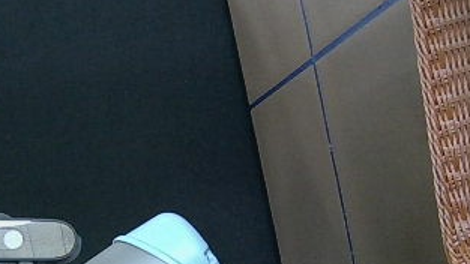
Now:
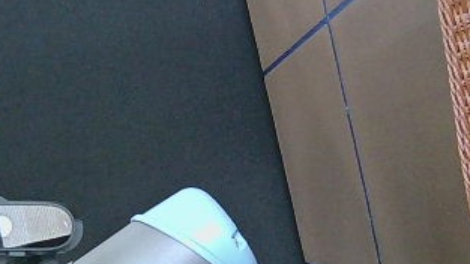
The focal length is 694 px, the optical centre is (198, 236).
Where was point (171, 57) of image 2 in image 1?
[161, 88]
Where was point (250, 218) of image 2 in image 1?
[233, 245]
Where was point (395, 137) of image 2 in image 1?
[376, 176]
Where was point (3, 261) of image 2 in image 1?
moved
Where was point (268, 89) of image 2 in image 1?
[254, 122]
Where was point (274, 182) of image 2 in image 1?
[257, 212]
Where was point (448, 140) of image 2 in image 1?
[426, 182]
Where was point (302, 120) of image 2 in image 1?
[287, 154]
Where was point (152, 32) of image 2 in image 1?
[142, 63]
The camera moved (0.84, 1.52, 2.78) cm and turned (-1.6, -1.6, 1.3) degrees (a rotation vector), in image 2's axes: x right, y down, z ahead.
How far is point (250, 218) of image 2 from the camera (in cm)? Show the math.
Same point in image 1: (233, 245)
Lens distortion: small
Without the rotation = (233, 245) rotated by (1.6, 1.6, -1.3) degrees = (252, 225)
Shift in y = 225 - 218 = 7 px, too small to triangulate
Depth by eye ≈ 144.5 cm
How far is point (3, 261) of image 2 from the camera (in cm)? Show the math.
Same point in image 1: it moved, so can't triangulate
Depth by eye ≈ 31.8 cm
